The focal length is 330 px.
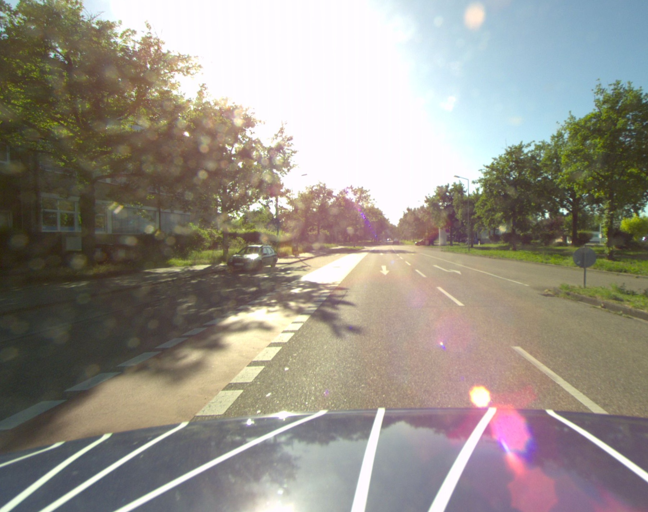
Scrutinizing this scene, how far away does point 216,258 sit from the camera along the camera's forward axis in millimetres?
25415

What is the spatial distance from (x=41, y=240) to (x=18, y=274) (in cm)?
279

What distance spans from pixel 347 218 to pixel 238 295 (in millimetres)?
43234

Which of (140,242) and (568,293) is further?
(140,242)

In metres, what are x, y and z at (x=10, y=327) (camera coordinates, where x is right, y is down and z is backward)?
(-6.43, 1.48, -8.32)

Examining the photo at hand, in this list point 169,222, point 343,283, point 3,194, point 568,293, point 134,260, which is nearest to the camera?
point 568,293

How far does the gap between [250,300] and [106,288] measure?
20.2 feet

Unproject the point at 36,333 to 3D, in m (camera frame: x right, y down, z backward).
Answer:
(-5.56, 1.52, -7.75)

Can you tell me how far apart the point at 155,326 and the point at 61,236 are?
15.7 m

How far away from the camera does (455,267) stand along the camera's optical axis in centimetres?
1785

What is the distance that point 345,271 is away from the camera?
696 inches

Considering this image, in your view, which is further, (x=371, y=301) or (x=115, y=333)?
(x=371, y=301)

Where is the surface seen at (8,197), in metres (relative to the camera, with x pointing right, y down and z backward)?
(-14.57, -2.87, -18.51)

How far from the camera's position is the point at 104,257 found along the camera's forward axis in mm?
22474

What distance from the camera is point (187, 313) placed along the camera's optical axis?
904cm

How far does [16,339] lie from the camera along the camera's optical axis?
745cm

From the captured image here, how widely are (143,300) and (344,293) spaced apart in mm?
6077

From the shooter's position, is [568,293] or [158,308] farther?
[158,308]

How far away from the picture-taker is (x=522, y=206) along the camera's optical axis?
79.5ft

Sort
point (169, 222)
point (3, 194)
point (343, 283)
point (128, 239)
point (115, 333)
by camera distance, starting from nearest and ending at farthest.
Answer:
point (115, 333)
point (343, 283)
point (3, 194)
point (128, 239)
point (169, 222)

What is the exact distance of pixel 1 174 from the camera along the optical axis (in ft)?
57.0

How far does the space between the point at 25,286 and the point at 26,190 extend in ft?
23.7

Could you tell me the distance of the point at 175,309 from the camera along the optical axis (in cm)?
978
